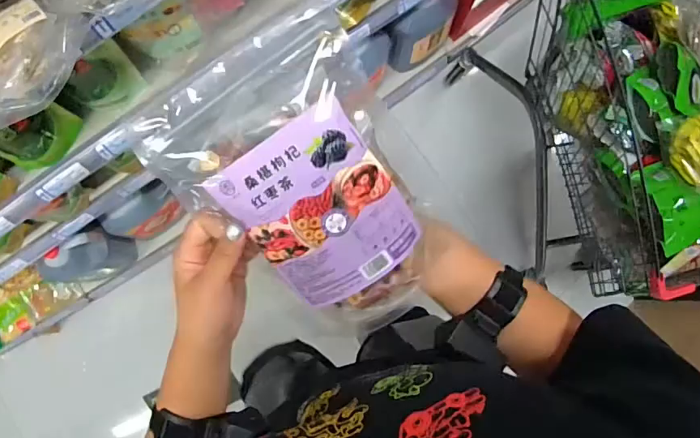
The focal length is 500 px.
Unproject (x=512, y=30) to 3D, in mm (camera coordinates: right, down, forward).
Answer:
(537, -557, 1443)

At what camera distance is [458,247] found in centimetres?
43.1

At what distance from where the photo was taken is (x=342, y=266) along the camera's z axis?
358 mm

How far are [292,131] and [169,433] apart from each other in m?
0.265

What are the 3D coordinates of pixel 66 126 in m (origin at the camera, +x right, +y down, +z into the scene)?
(-0.409, -0.125, 0.633)

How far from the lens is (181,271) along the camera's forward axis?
357 millimetres

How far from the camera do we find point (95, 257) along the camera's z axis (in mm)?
1082

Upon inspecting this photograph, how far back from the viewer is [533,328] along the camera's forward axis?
1.393ft

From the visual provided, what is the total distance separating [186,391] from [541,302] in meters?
0.310

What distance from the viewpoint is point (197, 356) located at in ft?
1.195

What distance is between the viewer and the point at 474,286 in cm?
43.1

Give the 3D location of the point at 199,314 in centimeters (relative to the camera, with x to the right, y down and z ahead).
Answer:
(-10.7, 7.3, 35.5)

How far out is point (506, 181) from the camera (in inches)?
59.29

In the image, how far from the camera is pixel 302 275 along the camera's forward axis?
362 millimetres
